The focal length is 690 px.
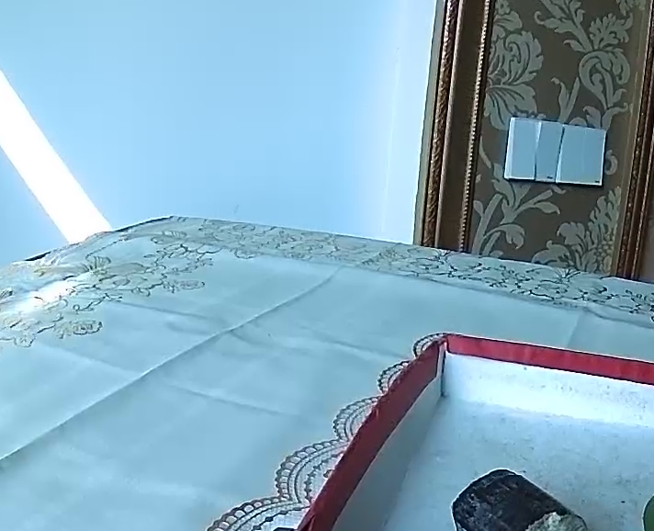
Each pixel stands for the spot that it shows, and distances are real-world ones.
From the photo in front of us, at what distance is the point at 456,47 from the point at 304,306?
529mm

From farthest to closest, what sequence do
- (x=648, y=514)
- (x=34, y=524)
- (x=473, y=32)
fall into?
(x=473, y=32) → (x=34, y=524) → (x=648, y=514)

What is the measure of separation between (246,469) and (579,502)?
141mm

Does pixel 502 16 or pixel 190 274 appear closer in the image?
pixel 190 274

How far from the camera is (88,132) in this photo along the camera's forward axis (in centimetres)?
84.9

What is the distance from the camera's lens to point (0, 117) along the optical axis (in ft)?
2.65

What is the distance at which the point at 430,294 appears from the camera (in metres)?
0.54

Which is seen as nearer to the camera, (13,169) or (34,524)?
(34,524)

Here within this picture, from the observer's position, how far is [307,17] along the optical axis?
2.869 feet

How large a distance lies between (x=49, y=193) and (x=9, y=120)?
112mm

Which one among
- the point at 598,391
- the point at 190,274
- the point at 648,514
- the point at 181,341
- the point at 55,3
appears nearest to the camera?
the point at 648,514

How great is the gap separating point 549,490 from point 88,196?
2.472 ft

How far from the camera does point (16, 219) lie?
2.779ft

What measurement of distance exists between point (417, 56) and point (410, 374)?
674 millimetres

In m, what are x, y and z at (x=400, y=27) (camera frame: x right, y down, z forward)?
(0.087, -0.324, 0.893)

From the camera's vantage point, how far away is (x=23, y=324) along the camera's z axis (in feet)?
1.46

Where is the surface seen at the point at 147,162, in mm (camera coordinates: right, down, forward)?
(-239, -139, 881)

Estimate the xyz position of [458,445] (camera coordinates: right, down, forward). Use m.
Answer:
(0.059, 0.082, 0.302)

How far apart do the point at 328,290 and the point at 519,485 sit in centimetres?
33.0

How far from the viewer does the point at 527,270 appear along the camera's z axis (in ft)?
2.06

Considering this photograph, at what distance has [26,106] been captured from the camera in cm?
81.6

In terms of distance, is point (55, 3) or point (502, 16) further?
point (502, 16)

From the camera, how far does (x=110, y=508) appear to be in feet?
0.82
